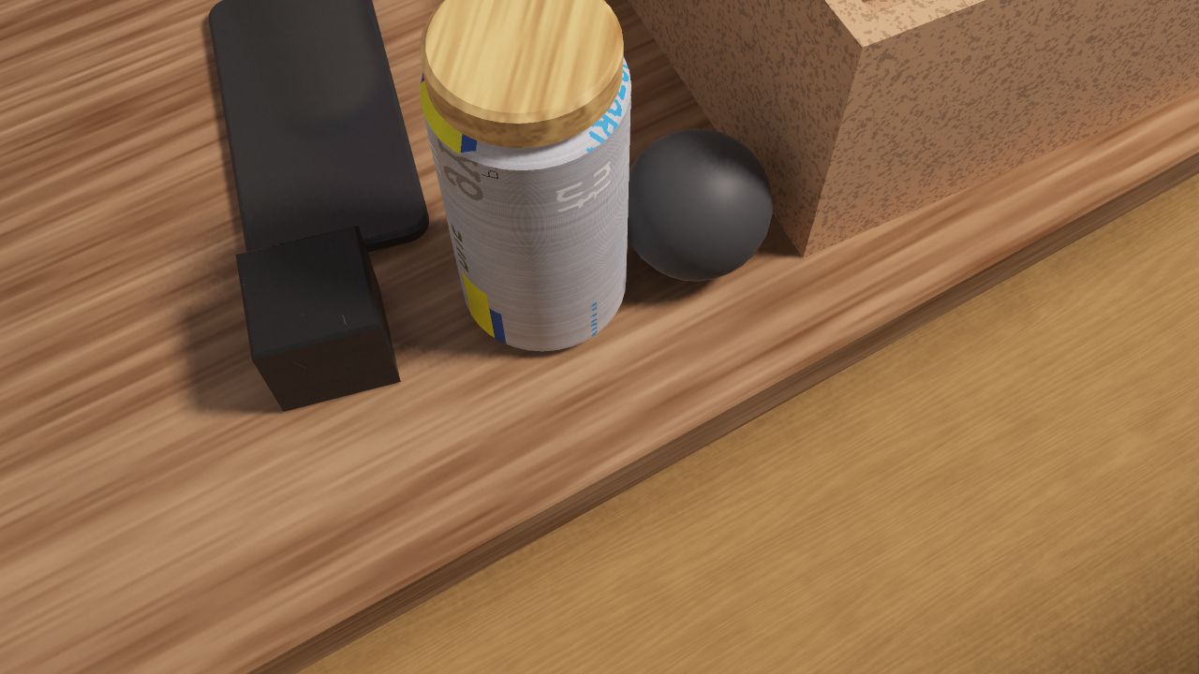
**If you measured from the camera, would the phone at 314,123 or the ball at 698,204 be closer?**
Going with the ball.

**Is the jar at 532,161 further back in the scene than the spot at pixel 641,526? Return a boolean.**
false

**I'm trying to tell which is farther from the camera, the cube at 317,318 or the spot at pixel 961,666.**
It's the spot at pixel 961,666.

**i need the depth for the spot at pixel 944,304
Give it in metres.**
Its depth is about 0.457 m.

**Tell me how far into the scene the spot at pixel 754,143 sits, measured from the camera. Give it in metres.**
Depth: 0.448 m.

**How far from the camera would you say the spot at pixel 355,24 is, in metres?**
Looks like 0.501 m.

